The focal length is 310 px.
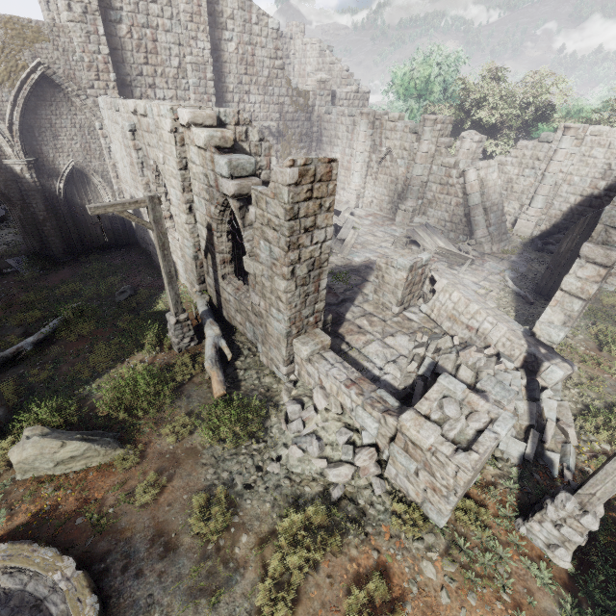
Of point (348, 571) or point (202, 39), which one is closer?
point (348, 571)

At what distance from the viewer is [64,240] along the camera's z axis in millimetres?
16375

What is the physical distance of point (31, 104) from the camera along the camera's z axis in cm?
1346

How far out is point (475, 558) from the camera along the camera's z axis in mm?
5262

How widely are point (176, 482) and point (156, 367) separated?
329 cm

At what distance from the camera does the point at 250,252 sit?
27.9 ft

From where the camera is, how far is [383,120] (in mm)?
19250

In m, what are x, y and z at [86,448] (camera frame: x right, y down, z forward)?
(-4.52, 2.85, 6.27)

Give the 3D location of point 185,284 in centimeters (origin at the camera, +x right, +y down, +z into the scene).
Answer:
(-557, -107, 1398)

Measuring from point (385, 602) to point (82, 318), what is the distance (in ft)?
40.1

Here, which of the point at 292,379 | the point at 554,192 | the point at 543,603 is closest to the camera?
the point at 543,603

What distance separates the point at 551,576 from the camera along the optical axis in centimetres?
514

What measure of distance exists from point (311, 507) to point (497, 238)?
16.6 meters

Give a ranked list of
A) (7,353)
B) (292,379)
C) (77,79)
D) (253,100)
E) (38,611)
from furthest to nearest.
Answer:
(253,100)
(77,79)
(7,353)
(292,379)
(38,611)

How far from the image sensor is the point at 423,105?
92.5ft

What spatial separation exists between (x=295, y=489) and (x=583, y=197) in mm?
21373

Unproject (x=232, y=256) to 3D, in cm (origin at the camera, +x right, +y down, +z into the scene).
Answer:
(-252, -171, 1026)

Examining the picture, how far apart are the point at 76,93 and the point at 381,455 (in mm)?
19430

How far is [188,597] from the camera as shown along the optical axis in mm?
4805

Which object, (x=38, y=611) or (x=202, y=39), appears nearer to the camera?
(x=38, y=611)

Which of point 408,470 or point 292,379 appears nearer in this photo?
point 408,470

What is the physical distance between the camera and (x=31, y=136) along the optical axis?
1386 cm

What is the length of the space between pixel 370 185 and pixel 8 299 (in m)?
20.8
